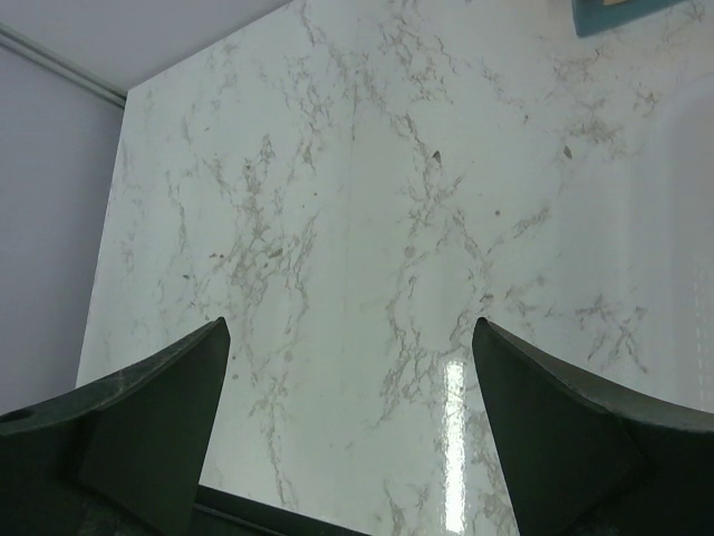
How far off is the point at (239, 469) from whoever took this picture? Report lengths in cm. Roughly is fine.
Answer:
53 cm
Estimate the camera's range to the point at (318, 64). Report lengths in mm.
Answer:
602 mm
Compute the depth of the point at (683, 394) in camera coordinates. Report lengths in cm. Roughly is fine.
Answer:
31 cm
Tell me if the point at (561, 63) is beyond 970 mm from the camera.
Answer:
No
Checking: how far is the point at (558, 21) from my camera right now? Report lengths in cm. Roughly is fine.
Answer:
42 cm
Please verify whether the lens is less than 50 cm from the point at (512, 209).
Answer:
Yes
